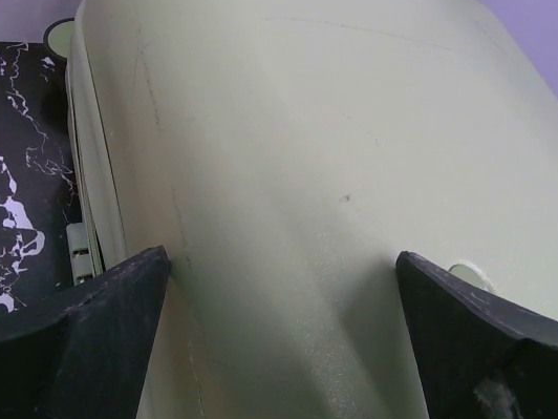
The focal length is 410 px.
what depth is point (244, 297) at
Answer: Approx. 134 millimetres
distance from point (215, 376) to point (552, 56)?
Answer: Approx. 635 millimetres
Give me the direct distance from point (487, 100) to point (28, 107).
Answer: Approx. 370 millimetres
Can you tell how far point (487, 100) is from the camera?
Answer: Approx. 263 millimetres
